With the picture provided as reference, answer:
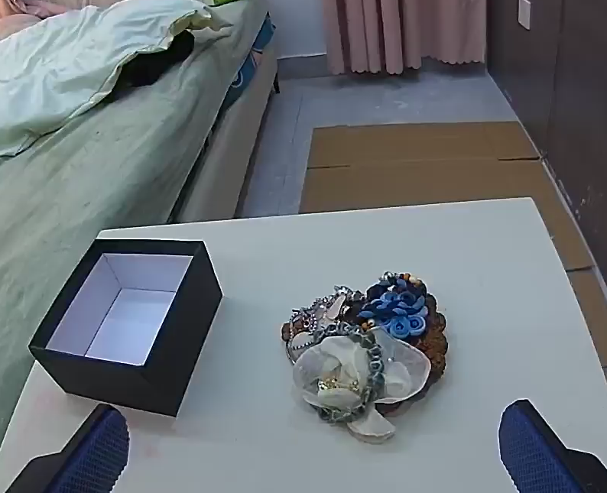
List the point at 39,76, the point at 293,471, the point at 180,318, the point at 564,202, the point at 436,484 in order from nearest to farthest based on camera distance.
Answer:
the point at 436,484
the point at 293,471
the point at 180,318
the point at 39,76
the point at 564,202

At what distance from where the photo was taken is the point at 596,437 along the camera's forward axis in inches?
9.14

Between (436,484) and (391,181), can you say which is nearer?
(436,484)

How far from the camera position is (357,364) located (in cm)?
28.0

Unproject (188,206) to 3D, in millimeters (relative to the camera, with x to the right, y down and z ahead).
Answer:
(-200, -70, 802)

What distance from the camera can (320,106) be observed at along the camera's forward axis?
165.0 cm

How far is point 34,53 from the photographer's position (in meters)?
1.091

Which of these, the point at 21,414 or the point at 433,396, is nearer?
the point at 433,396

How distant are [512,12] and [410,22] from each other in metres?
0.393

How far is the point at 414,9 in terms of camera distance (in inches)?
59.65

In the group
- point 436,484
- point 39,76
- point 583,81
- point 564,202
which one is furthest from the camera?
point 564,202

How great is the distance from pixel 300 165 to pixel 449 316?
1.083 metres

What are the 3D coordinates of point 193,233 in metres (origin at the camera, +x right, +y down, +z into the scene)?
(-0.108, -0.013, 0.453)

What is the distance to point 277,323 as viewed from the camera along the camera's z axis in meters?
0.355

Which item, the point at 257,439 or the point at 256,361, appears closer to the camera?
the point at 257,439

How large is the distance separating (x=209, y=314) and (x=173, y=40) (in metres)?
0.734

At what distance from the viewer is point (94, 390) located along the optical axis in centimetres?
30.6

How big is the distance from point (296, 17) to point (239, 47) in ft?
2.247

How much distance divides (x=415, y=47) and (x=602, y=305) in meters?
1.192

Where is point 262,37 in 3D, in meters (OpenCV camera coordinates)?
(-0.135, -0.687, 1.438)

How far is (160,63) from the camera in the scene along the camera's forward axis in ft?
2.810

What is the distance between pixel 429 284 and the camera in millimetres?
357

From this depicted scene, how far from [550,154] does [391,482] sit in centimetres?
118.2
